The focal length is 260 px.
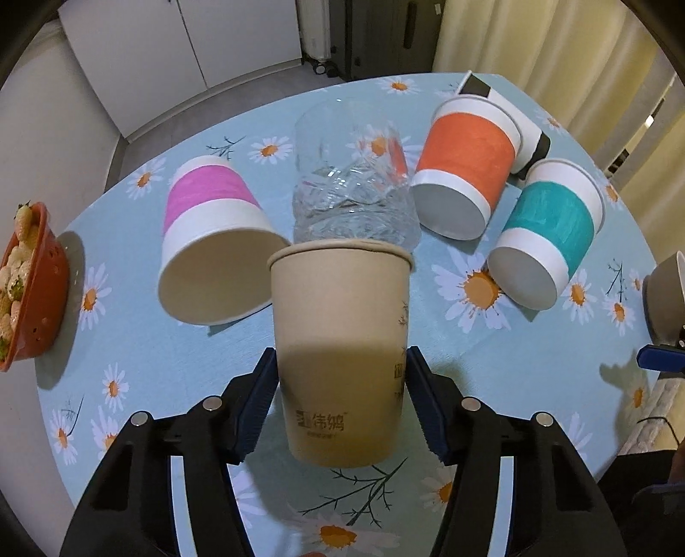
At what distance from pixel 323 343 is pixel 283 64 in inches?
58.74

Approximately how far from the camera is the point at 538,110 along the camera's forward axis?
0.253m

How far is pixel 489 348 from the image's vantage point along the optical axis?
0.148 m

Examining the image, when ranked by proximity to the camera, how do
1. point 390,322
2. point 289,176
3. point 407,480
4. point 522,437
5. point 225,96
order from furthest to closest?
point 225,96, point 289,176, point 407,480, point 390,322, point 522,437

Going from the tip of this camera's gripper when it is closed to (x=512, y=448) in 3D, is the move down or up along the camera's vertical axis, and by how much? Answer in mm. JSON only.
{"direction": "down", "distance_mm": 17}

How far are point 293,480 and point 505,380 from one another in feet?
0.475

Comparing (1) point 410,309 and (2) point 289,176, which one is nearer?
(1) point 410,309

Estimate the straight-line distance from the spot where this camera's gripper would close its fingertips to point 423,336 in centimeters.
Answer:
5.3

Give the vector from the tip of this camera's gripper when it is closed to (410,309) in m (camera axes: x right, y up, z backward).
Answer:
(0.041, 0.021, -0.027)

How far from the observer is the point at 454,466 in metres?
0.123

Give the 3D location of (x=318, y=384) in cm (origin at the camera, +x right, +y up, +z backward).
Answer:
(-0.9, -3.5, -9.1)

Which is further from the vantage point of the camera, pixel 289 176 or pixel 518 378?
pixel 289 176

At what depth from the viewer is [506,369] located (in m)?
0.143

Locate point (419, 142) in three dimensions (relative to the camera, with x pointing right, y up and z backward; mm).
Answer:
(68, 131, -208)

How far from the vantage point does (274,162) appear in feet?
0.659

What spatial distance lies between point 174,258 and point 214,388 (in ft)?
0.295

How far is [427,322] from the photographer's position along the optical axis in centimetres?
15.5

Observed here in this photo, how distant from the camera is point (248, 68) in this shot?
907mm

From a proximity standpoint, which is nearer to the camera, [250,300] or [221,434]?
[221,434]

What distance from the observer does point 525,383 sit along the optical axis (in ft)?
0.454

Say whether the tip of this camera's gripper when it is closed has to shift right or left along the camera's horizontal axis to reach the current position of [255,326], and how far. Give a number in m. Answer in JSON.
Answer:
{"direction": "left", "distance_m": 0.054}

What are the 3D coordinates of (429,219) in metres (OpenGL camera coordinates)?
(0.056, 0.045, -0.164)

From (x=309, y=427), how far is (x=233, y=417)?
32mm

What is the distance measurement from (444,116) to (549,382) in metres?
0.201

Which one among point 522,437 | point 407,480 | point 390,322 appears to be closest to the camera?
point 522,437

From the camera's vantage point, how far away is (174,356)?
5.79 inches

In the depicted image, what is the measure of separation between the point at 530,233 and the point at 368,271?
101 mm
